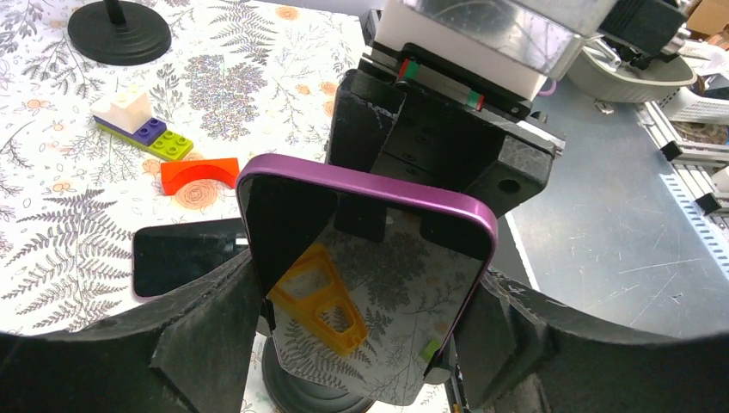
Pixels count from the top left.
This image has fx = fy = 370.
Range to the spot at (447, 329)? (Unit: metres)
0.125

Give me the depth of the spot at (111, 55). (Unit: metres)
0.445

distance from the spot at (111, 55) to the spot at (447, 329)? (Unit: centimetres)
51.8

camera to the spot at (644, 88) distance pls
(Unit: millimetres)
654

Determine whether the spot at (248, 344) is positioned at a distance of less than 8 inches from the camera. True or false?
True

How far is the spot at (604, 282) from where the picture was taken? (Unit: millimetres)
471

